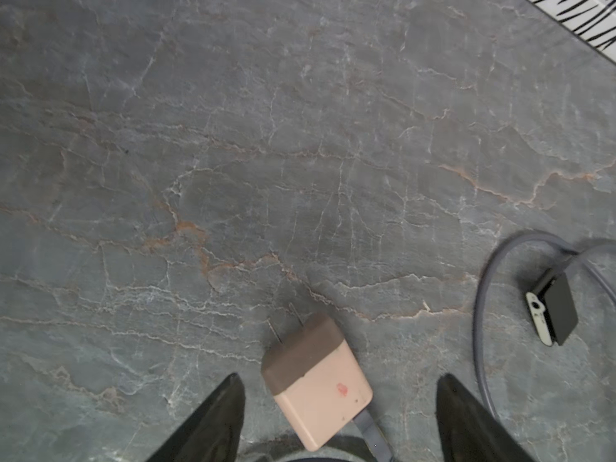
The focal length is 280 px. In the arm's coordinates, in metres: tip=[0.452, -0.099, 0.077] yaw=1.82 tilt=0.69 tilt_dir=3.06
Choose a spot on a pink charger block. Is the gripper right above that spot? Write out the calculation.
Pink charger block: at (317, 383)
Where the gripper would land: (318, 350)
Gap right in the image ~ -0.001 m
Gap up in the image ~ -0.014 m
Image right, in the arm's axes = (cos(yaw), sin(yaw)) = (cos(1.82), sin(1.82)) = (-0.247, 0.969)
Image up, in the arm's axes = (-sin(yaw), cos(yaw)) = (-0.969, -0.247)
Move = gap right * image right + gap up * image up = -0.001 * (-0.247, 0.969) + (-0.014) * (-0.969, -0.247) = (0.014, 0.002) m
New position = tip + move = (0.452, -0.099) + (0.014, 0.002) = (0.466, -0.097) m
Length of the move = sqrt(0.014**2 + 0.002**2) = 0.014 m
Lined up (within 0.02 m)? 0.014 < 0.02, so yes
